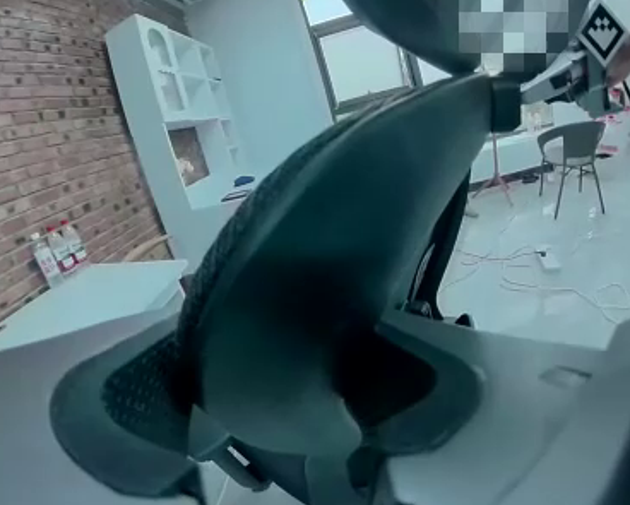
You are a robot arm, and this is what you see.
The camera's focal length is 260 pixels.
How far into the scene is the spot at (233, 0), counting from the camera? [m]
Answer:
1.61 m
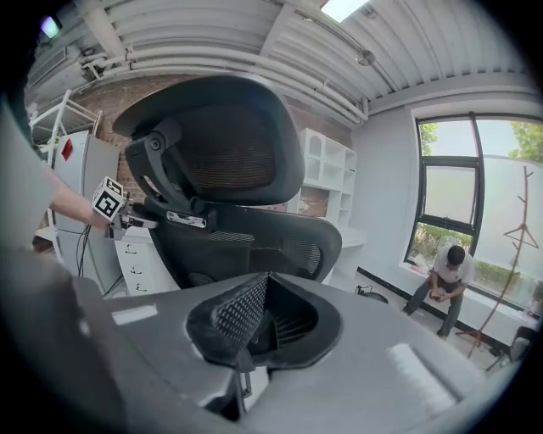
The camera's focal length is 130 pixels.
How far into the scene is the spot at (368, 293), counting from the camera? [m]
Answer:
1.11 m
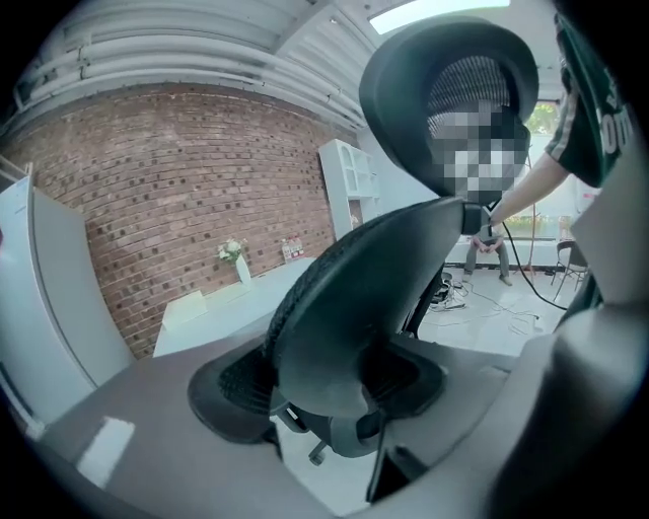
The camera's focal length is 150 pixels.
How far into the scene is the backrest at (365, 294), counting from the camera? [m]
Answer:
0.06 m
